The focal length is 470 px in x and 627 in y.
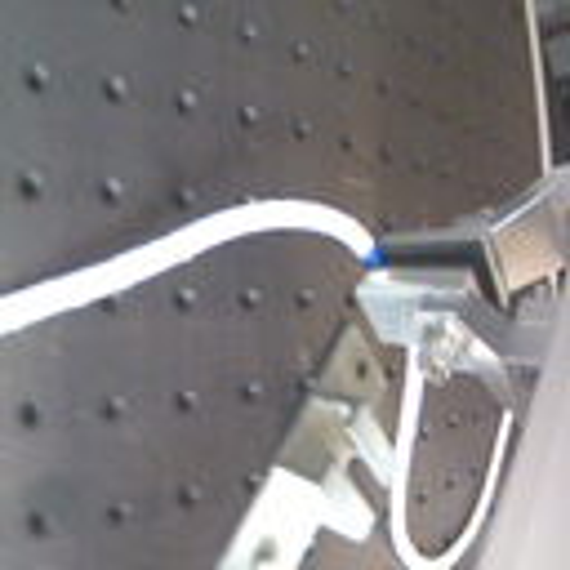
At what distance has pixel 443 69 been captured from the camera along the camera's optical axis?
243mm

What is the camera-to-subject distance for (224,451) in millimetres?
158

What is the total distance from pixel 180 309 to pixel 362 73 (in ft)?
0.388

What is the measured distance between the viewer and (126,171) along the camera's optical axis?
0.141 metres

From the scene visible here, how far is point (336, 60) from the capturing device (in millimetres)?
194

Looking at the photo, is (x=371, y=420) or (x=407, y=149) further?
(x=407, y=149)

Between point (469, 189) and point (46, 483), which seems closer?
point (46, 483)

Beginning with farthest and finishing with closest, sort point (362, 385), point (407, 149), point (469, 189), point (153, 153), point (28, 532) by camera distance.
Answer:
point (469, 189), point (407, 149), point (362, 385), point (153, 153), point (28, 532)

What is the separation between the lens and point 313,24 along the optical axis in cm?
18.8

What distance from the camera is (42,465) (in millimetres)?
122

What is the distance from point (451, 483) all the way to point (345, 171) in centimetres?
14.3

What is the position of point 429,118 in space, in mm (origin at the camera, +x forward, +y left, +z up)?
(233, -79, 66)

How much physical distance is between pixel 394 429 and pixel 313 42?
0.442 feet

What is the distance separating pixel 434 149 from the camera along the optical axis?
0.234 meters

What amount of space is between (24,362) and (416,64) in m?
0.208

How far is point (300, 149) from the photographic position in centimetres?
18.1

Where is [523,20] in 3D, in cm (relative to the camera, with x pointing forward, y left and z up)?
(31.9, -19.3, 15.8)

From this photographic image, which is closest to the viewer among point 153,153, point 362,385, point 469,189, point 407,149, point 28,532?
point 28,532

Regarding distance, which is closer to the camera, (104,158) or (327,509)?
(104,158)

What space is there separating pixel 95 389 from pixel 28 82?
2.87 inches

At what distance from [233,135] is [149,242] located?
0.143 feet

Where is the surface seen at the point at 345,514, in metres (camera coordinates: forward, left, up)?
(0.153, -0.022, -0.060)

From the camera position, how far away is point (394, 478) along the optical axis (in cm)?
20.6
